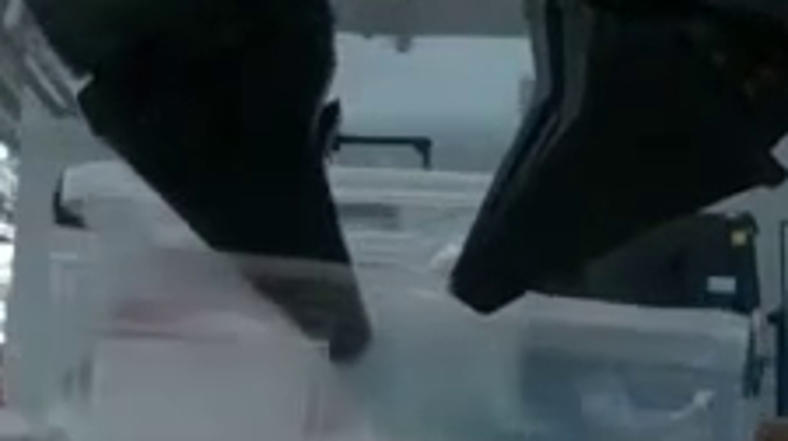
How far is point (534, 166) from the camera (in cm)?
27.4
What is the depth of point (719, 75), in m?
0.24
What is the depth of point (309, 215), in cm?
28.3
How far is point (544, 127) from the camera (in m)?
0.29
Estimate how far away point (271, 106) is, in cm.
28.3
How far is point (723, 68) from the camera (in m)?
0.24
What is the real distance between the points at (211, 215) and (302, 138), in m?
0.03
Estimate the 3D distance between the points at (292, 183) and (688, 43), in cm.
9.7
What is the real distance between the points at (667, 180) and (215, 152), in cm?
10.9
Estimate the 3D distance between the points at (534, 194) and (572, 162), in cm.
1.2
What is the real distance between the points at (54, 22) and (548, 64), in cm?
12.5
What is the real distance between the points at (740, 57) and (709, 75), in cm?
1.1
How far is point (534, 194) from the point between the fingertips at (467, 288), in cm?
3.3
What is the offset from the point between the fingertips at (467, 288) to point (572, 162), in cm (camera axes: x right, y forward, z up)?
2.1, -2.4, 2.9
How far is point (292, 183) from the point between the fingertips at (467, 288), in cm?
5.3
